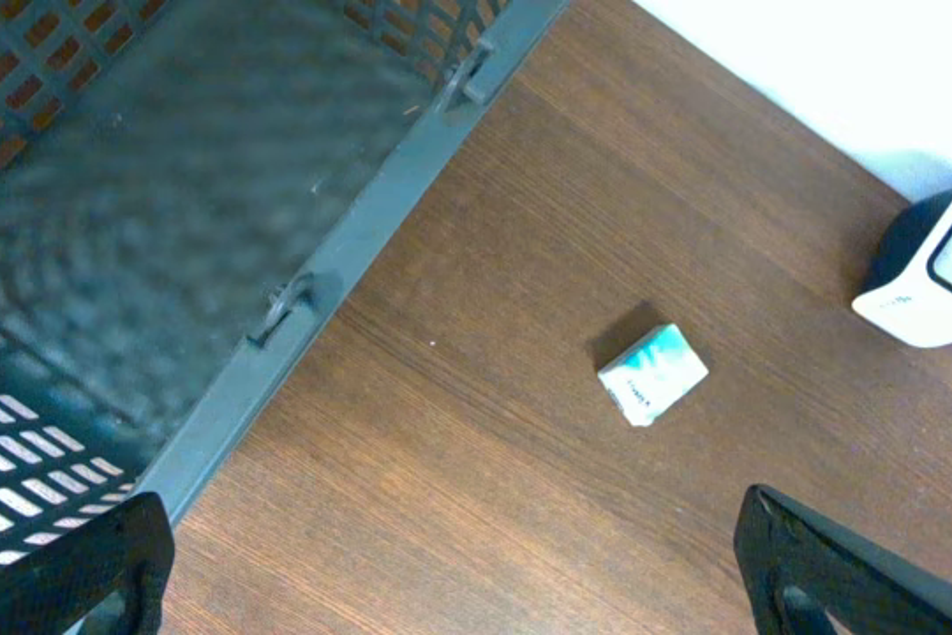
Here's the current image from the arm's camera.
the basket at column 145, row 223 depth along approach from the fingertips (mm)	331
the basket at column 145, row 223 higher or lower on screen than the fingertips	higher
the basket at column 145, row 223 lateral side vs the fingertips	left
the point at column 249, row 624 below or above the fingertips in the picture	below
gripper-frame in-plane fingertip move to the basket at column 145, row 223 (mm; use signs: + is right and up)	(-228, -48)
